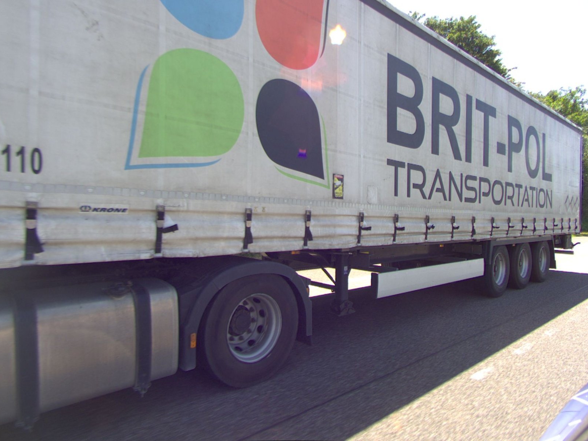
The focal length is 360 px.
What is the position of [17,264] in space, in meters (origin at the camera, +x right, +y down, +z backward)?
(-1.60, 0.25, -2.10)

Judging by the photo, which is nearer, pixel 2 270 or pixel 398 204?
pixel 2 270

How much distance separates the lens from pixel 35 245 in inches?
83.9

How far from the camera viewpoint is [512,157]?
6.87 metres

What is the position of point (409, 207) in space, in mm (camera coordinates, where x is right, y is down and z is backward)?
(1473, -165, -4641)

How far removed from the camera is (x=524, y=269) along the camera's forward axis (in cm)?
765

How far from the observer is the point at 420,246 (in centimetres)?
595

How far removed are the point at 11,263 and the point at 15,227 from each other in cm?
20

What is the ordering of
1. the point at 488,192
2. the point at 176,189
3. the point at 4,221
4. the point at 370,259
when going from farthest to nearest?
the point at 488,192
the point at 370,259
the point at 176,189
the point at 4,221

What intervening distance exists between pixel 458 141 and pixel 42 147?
5.30m

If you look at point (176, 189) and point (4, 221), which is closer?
point (4, 221)

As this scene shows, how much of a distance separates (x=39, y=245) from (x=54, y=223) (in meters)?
0.24

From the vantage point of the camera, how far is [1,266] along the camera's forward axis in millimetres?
2062

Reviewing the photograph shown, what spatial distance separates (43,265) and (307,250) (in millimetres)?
2285

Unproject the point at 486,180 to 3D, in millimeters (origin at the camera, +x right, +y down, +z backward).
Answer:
(3266, -653, -6190)

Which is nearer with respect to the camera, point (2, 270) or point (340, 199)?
point (2, 270)

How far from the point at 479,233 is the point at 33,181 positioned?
20.0 feet

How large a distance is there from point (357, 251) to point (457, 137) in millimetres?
2462

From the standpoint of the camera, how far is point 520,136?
7.20 m

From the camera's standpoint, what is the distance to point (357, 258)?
483cm

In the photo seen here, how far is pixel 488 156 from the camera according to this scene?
6.24 metres

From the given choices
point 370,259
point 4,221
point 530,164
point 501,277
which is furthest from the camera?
point 530,164

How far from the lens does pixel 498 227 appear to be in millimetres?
6502
